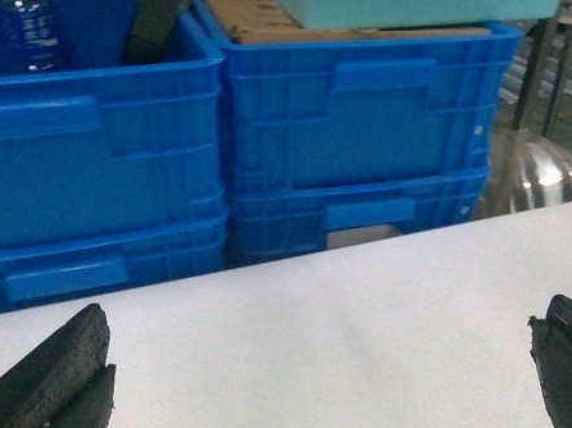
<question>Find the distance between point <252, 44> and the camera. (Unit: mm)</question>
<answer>478 mm</answer>
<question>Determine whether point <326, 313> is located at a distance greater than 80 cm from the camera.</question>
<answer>Nope</answer>
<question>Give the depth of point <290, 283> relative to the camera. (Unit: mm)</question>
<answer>504 mm</answer>
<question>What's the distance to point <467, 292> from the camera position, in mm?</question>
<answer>499 mm</answer>
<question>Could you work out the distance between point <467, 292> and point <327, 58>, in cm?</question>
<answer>26.2 cm</answer>
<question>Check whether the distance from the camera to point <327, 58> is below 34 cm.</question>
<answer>Nope</answer>
